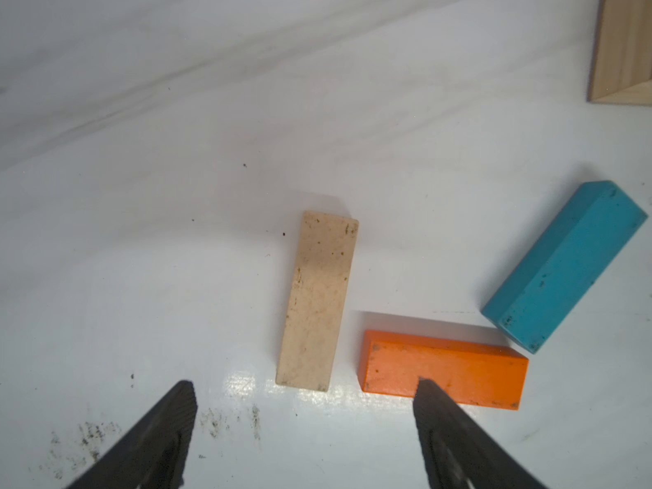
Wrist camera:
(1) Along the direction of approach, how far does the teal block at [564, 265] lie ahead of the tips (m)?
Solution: around 0.062 metres
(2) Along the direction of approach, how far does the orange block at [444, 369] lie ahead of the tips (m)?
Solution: around 0.042 metres
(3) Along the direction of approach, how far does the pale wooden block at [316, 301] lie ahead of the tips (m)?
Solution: around 0.053 metres
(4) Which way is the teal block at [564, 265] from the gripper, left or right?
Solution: right
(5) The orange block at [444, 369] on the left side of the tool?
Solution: no
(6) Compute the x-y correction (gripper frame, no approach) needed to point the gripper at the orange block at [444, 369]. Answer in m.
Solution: right: 0.075 metres; down: 0.039 metres
